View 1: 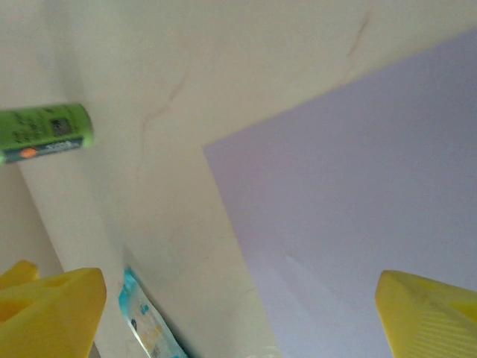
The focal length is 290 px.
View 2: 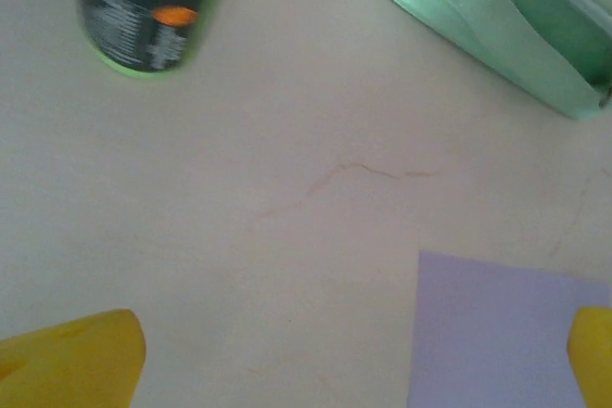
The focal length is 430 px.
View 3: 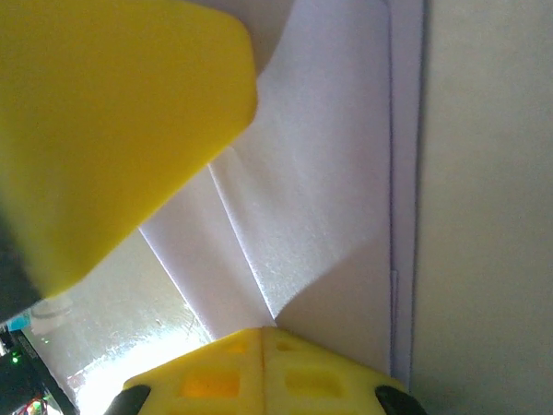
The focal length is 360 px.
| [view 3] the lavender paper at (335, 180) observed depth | 6.6 centimeters |
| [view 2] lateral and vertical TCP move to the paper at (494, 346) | right by 9.1 centimeters, down by 14.7 centimeters |
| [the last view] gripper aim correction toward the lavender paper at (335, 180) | right by 1.3 centimeters, up by 4.9 centimeters |
